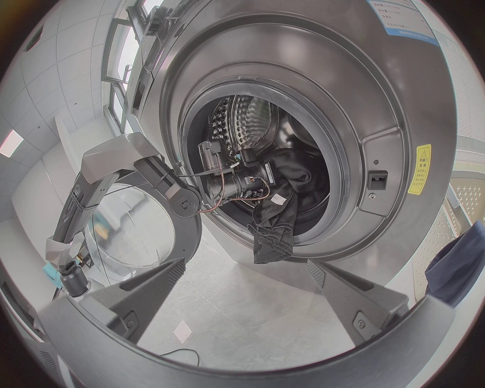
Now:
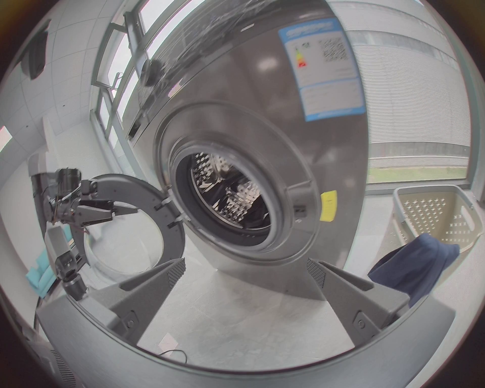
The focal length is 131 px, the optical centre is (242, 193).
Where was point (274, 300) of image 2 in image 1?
[303, 300]
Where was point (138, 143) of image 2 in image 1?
[143, 113]
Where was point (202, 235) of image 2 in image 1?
[221, 224]
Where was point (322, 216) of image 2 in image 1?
[411, 186]
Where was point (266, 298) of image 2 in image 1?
[293, 297]
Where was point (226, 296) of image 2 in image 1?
[247, 293]
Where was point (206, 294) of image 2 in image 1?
[224, 290]
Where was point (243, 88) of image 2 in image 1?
out of view
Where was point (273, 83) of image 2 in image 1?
out of view
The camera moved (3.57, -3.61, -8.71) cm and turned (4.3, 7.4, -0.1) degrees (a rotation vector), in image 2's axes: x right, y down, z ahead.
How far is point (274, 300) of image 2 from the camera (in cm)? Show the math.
Match in image 1: (303, 300)
Lens distortion: too large to triangulate
Depth ≈ 44.4 cm
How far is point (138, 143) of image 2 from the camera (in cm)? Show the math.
Match in image 1: (143, 113)
Lens distortion: too large to triangulate
Depth ≈ 32.4 cm
